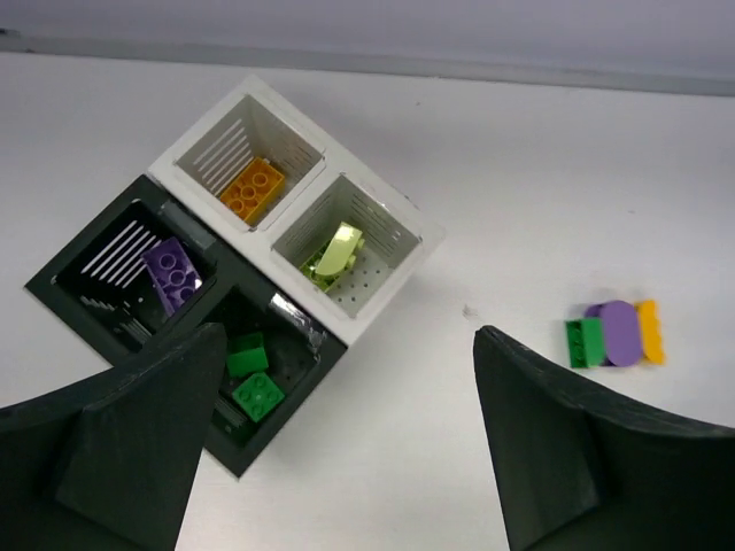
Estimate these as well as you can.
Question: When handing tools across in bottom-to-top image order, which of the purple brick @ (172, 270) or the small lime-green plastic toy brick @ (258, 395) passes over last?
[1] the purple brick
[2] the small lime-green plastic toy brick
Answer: 1

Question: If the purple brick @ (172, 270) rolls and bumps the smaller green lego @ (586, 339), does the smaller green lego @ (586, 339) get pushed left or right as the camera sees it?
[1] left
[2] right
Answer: 2

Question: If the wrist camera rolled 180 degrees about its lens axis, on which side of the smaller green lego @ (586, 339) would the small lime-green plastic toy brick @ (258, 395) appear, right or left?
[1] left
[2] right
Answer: 2

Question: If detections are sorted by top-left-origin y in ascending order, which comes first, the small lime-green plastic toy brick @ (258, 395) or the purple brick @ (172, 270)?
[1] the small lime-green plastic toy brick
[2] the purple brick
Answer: 2

